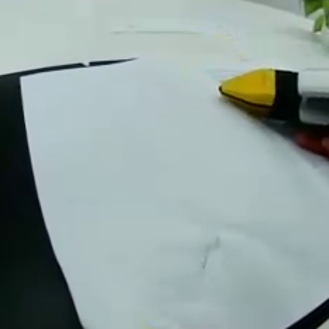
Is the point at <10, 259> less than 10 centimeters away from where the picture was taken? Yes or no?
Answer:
No.
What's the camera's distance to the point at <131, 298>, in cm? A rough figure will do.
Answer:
13 centimeters.
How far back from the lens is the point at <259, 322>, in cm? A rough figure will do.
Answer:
12 centimeters.
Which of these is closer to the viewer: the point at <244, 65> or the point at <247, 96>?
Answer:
The point at <247, 96>.
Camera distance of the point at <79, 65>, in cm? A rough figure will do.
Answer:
31 centimeters.
